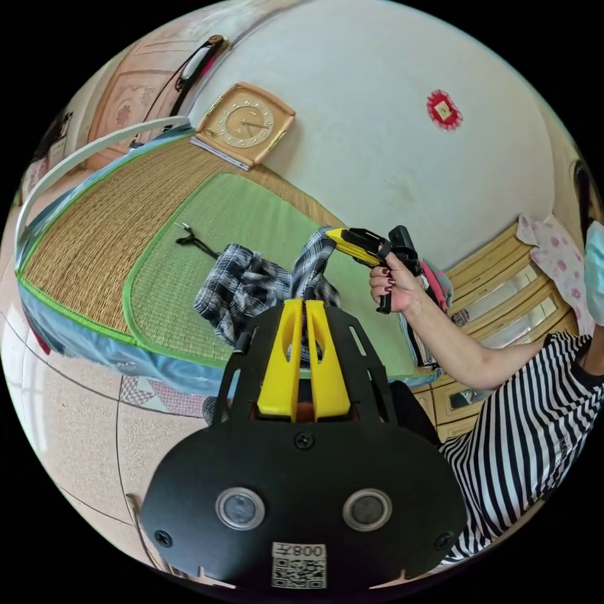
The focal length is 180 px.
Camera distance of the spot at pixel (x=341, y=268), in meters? I'd say 0.890 m.
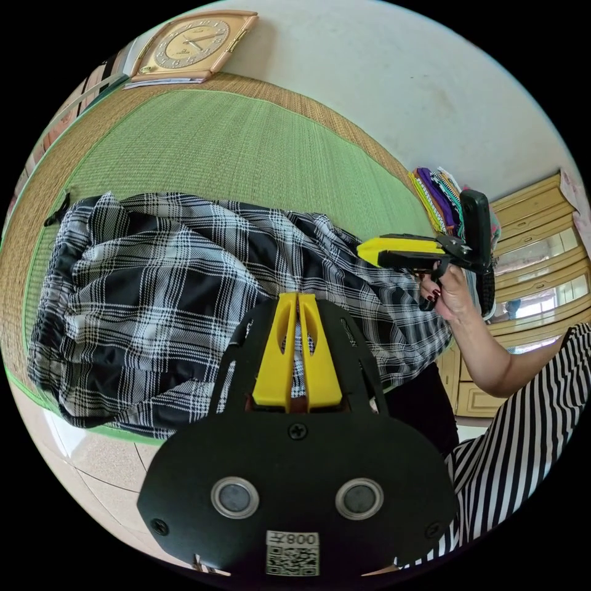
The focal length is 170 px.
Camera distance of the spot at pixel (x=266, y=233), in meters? I'd say 0.214 m.
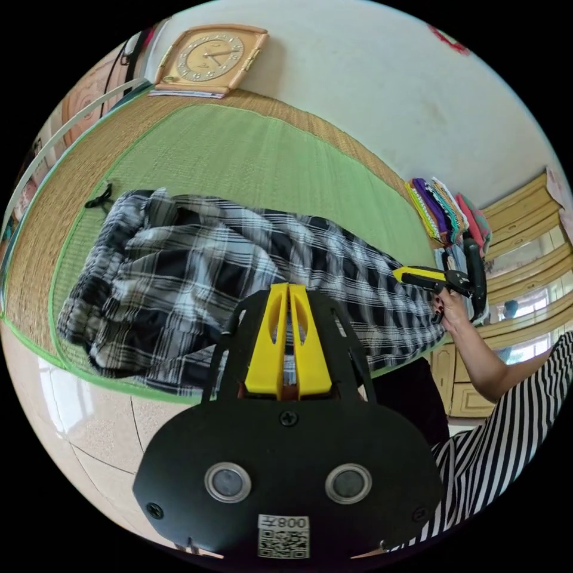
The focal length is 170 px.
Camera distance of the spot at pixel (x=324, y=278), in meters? I'd say 0.305 m.
